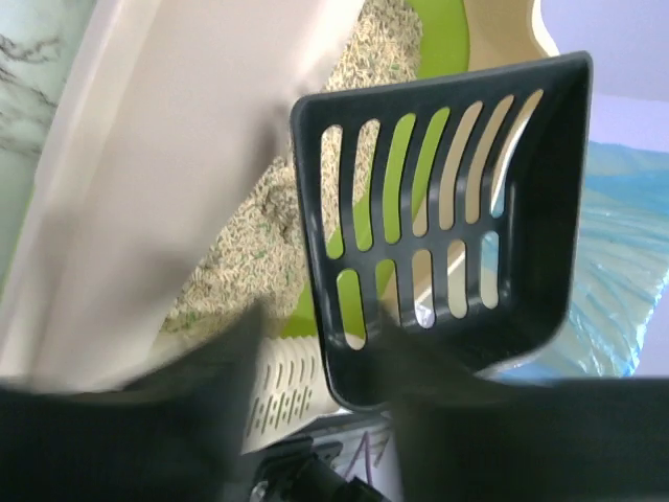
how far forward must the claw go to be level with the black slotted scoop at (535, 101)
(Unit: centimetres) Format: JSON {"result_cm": 3.9}
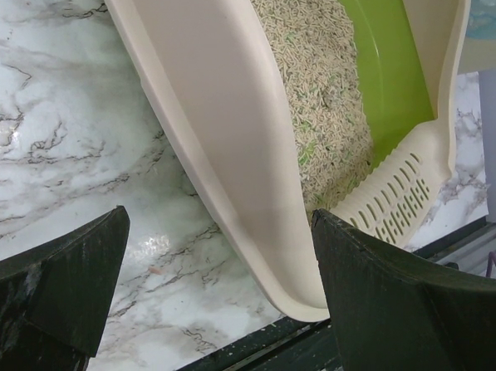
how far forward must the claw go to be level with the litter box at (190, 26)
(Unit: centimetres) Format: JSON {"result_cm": 7.5}
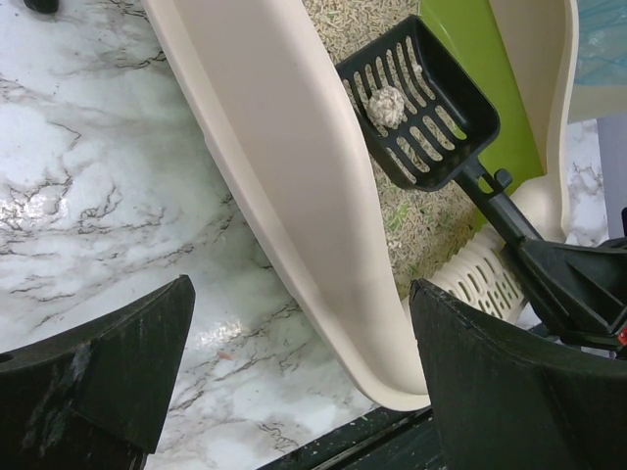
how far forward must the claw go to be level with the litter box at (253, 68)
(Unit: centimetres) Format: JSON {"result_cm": 8.4}
